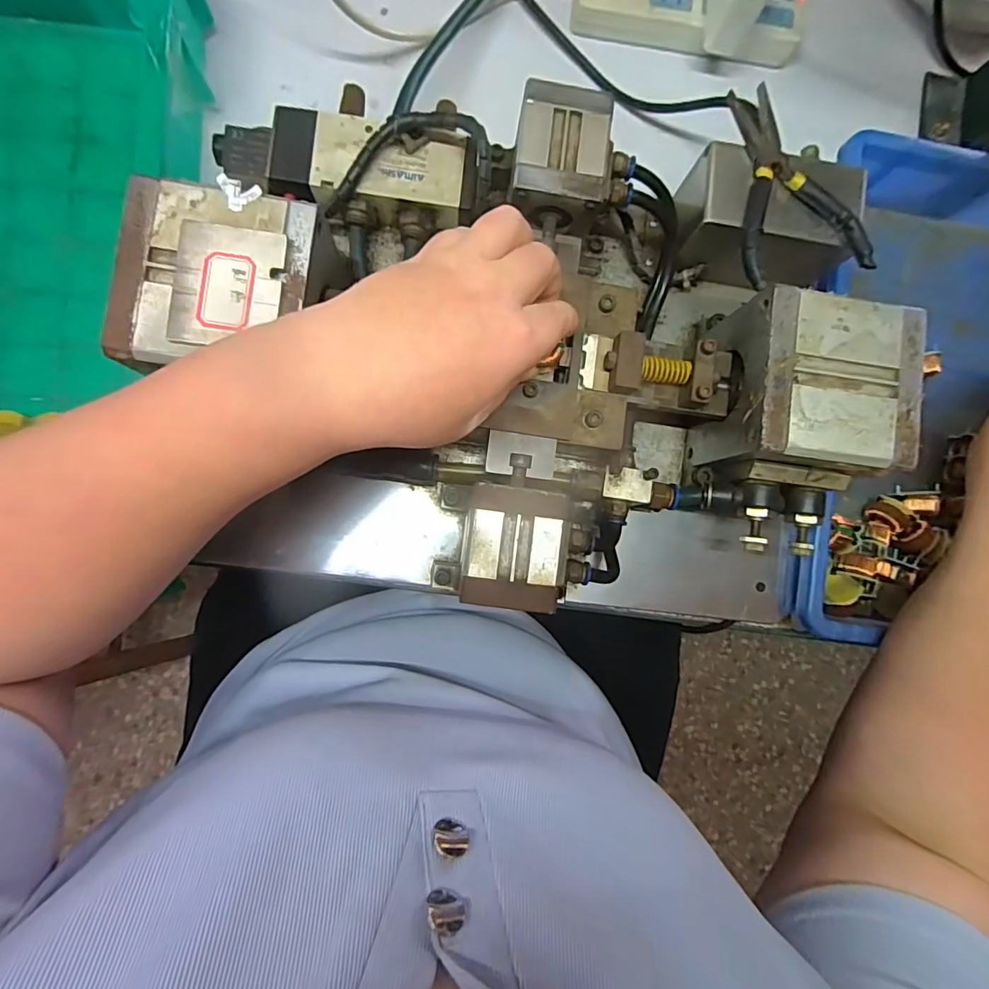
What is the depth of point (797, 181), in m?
0.299
